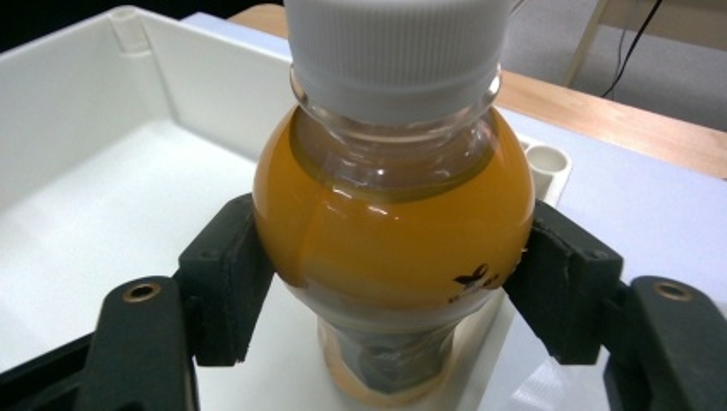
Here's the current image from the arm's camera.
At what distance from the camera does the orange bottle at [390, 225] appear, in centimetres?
7 centimeters.
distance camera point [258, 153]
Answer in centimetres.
Approximately 27 centimeters.
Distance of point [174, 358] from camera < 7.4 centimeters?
Yep.
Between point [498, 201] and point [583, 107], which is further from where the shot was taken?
Point [583, 107] sits farther back.
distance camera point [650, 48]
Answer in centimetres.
Roughly 174 centimeters.
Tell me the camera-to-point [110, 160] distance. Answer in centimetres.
Depth: 27 centimeters.
